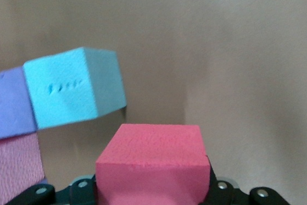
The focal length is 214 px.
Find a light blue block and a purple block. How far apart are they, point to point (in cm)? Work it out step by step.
Light blue block: at (74, 85), depth ≈ 17.4 cm
Purple block: at (10, 102), depth ≈ 18.9 cm
Difference across the image ≈ 6.6 cm
Depth difference = 18.9 - 17.4 = 1.5 cm
Straight-line distance = √(difference across the image² + depth difference²) = √(6.6² + 1.5²) = 6.8 cm
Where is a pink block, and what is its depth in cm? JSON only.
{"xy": [16, 168], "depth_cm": 22.5}
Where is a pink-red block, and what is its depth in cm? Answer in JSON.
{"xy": [151, 157], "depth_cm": 11.3}
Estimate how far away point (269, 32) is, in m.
0.198
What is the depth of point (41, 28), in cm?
24.0
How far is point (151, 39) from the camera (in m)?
0.219
